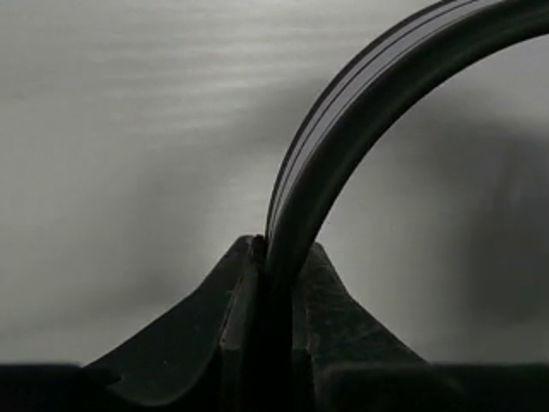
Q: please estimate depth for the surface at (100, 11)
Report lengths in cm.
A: 16.8 centimeters
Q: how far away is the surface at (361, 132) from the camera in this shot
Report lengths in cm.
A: 10.9 centimeters
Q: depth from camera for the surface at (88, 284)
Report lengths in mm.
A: 177 millimeters
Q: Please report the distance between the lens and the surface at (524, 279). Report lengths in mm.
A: 221 millimeters
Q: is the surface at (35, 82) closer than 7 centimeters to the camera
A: No
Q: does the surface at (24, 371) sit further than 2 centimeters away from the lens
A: Yes
